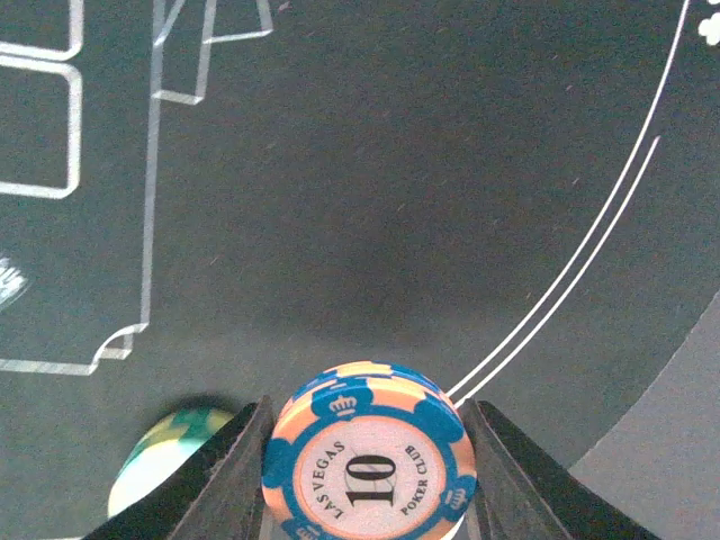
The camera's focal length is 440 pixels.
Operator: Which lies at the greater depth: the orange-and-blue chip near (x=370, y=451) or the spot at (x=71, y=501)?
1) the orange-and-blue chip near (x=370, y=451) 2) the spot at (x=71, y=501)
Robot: 2) the spot at (x=71, y=501)
